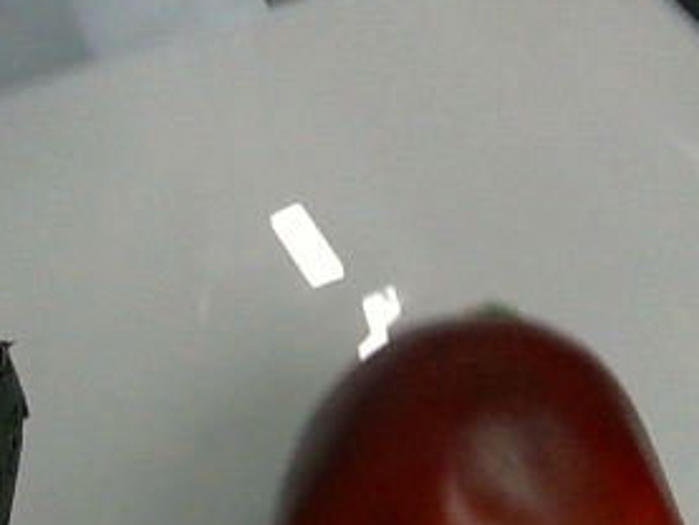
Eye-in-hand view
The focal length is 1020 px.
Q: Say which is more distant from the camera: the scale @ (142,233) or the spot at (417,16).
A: The spot at (417,16).
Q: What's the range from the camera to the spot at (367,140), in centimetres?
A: Approx. 25.2 centimetres.
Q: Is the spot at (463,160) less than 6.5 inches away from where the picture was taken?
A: No.
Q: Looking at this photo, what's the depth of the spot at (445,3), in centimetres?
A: Approx. 27.2 centimetres.
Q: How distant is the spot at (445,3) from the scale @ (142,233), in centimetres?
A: Approx. 10.5 centimetres.
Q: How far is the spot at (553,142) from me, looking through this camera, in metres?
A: Approx. 0.256 metres.
